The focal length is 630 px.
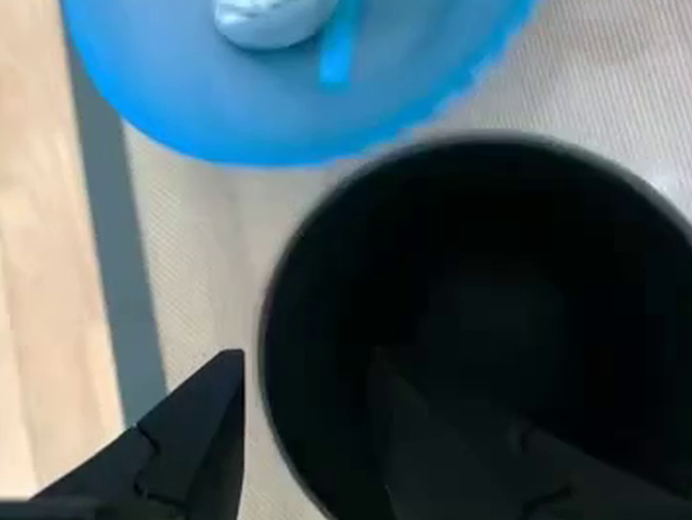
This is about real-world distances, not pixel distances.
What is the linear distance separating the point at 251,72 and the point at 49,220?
0.414 ft

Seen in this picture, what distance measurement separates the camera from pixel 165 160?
275 mm

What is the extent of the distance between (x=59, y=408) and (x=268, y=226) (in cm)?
13.9

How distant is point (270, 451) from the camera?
0.255 m

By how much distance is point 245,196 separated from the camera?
26.3cm

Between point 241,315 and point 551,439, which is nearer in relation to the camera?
point 551,439

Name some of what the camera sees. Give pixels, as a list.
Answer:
- black cup [504,348]

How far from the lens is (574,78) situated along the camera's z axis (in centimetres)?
23.1

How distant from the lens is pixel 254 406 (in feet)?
0.849

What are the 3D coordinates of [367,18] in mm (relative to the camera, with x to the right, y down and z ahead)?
(7, -95, 250)

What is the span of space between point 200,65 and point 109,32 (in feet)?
0.131

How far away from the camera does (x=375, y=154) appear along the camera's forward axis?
9.77 inches

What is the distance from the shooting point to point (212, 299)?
0.265m

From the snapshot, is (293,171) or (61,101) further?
(61,101)

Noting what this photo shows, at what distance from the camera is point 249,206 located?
263 mm

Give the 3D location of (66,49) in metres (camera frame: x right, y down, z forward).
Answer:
(-0.139, -0.105, 0.295)

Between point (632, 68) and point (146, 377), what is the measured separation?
8.77 inches

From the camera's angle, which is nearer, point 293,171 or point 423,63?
point 423,63
